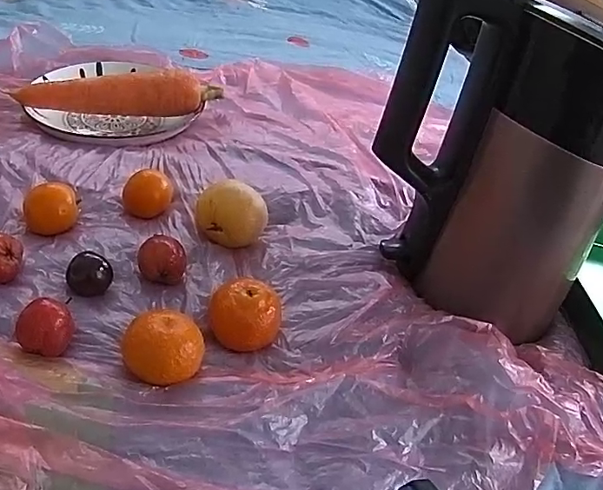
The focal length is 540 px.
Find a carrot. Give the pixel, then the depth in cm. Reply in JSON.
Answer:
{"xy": [114, 93], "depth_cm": 49.3}

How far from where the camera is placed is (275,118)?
1.879 feet

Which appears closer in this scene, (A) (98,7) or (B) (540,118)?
(B) (540,118)

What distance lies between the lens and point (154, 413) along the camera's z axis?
258 millimetres

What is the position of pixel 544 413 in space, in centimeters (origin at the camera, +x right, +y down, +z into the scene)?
(16.2, 9.8, 30.8)

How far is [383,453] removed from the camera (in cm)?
27.3

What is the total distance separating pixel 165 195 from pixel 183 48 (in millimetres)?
445

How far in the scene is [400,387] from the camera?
1.031 ft

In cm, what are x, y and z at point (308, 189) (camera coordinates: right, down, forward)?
(0.6, -4.6, 45.1)

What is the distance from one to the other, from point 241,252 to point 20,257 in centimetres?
15.6

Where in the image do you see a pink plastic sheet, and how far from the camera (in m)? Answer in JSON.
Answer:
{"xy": [243, 439], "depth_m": 0.257}

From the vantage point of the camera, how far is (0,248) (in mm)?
292

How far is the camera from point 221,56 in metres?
0.753

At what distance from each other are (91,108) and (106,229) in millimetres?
188

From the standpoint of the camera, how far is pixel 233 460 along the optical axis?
9.72 inches

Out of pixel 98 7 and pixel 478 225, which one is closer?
pixel 478 225

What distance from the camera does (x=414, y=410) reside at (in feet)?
0.991

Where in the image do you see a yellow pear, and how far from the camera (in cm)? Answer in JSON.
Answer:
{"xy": [231, 213], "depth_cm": 37.6}

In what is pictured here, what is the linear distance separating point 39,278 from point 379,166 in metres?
0.334
